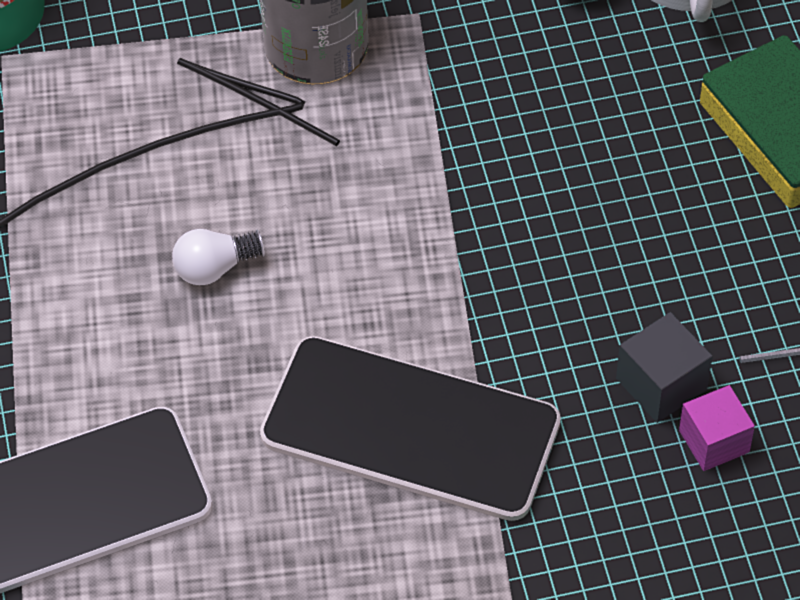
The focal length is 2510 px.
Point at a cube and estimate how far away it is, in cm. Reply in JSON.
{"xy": [716, 428], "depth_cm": 140.2}
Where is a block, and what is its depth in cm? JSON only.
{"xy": [663, 367], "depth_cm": 141.6}
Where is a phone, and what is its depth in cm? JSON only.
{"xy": [411, 427], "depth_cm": 142.9}
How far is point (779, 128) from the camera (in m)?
1.519
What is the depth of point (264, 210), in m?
1.524
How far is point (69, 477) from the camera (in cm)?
141.4
